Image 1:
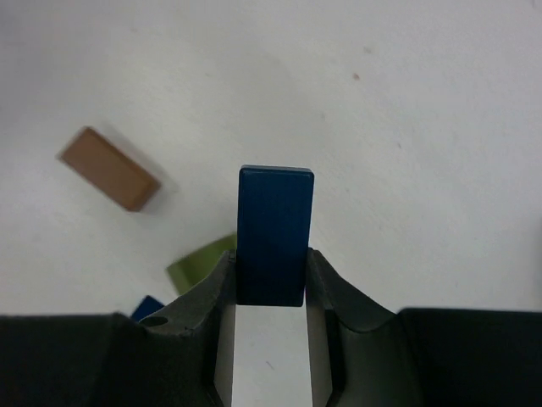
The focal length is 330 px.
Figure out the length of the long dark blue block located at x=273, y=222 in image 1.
Approx. 5.5 cm.
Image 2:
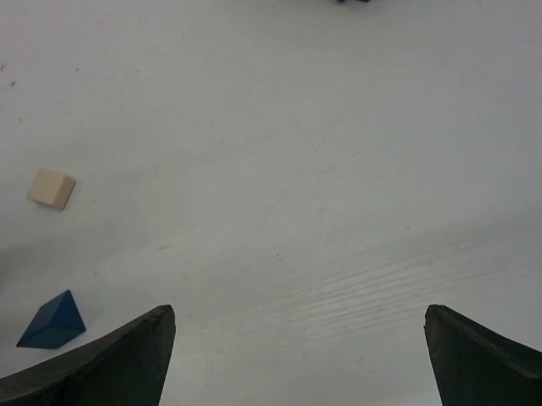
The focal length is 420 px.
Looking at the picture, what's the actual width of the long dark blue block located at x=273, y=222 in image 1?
Approx. 2.8 cm.
